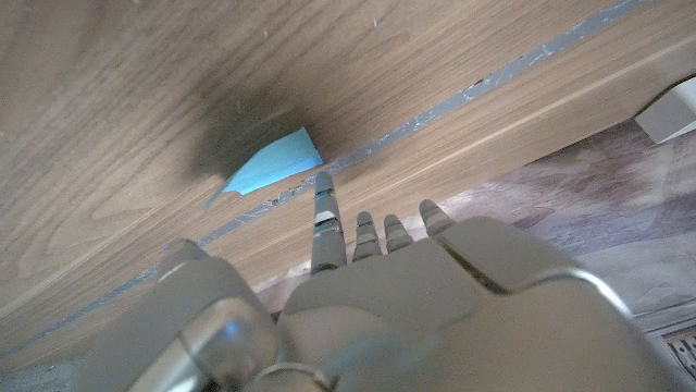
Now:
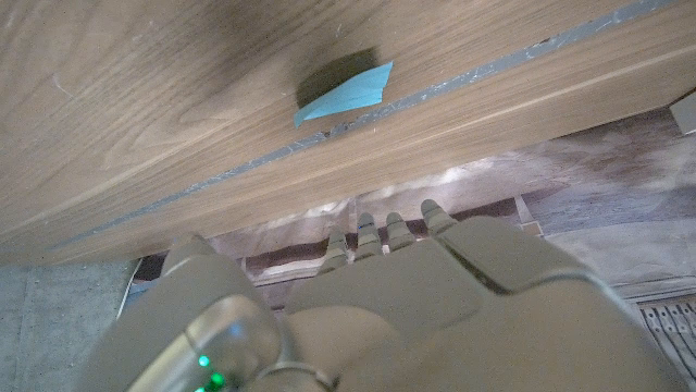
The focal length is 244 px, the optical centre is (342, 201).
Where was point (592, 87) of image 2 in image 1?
[548, 114]
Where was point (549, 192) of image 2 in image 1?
[535, 219]
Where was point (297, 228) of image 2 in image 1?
[279, 290]
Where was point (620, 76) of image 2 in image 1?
[573, 100]
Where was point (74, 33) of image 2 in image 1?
out of view
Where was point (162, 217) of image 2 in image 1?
[122, 305]
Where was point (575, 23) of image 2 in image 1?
[505, 61]
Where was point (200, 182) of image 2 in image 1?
[151, 267]
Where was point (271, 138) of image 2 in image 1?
[213, 216]
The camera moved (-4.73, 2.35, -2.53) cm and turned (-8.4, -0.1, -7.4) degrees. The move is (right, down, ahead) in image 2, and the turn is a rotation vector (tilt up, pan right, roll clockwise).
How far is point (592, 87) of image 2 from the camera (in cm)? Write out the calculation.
In image 1: (548, 114)
Lens distortion: small, but non-square pixels can throw off triangulation
Depth by eye: about 27.5 cm
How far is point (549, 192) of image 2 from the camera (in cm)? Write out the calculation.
In image 1: (535, 219)
Lens distortion: small
Without the rotation = (535, 219) rotated by (8.4, 0.1, 7.4) degrees = (533, 208)
Shift in x = 533 - 549 = -16 px
Pixels from centre = 533 - 342 = 191 px
Depth = (focal length * move right - pixels from centre * move ahead) / shift = (244 * (-4.73) - 191 * (-2.53)) / (-16) = (-1154.12 - (-483.23)) / (-16) = -670.89 / (-16) = 41.9 cm
